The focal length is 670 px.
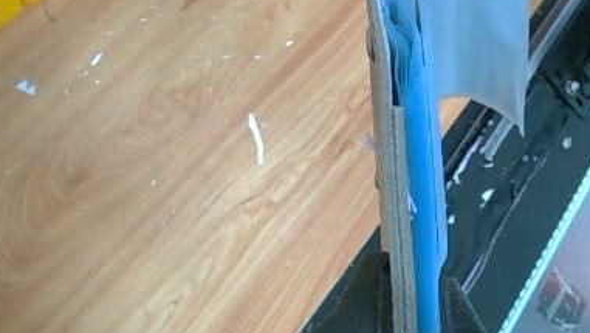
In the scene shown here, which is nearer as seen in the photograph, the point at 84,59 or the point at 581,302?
the point at 84,59

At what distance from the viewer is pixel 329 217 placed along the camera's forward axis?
0.480 meters

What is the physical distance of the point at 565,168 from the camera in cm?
58.5

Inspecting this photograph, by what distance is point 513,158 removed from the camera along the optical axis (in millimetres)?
559

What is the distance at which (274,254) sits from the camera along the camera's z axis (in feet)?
1.507

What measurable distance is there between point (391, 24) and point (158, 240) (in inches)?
13.38

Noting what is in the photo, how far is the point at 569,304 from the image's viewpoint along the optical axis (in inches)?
22.54

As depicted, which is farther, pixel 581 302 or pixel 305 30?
pixel 581 302

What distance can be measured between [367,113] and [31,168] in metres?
0.225

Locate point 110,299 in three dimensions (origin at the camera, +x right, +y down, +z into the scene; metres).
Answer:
(-0.105, 0.079, 0.414)

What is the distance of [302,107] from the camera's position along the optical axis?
47.8 cm

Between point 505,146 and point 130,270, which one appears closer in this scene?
point 130,270

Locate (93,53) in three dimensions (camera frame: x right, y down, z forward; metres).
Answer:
(-0.115, -0.065, 0.423)

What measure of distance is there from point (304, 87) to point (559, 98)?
0.258 meters

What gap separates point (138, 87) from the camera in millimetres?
432

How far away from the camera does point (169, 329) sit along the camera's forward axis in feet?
1.397

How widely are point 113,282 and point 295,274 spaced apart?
11.6cm

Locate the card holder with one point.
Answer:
(411,177)
